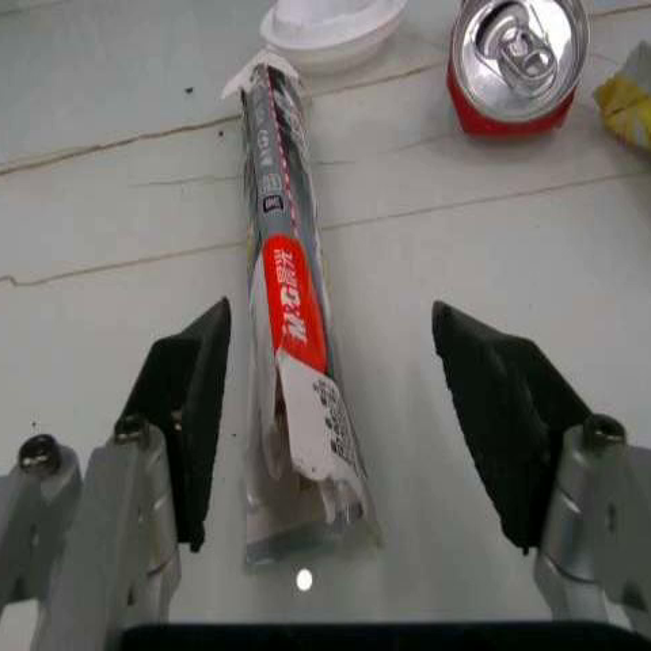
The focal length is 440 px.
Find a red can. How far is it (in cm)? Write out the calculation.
Location: (517, 61)
Edge pixels: (448, 68), (582, 68)
Apparent size = 582 - 448 = 134 px
True size ≈ 5.5 cm
Distance = focal length · true size / apparent size = 440 · 5.5 / 134 = 18.1 cm
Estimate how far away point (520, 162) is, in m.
0.195
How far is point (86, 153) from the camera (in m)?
0.274
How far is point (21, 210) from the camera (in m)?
0.248
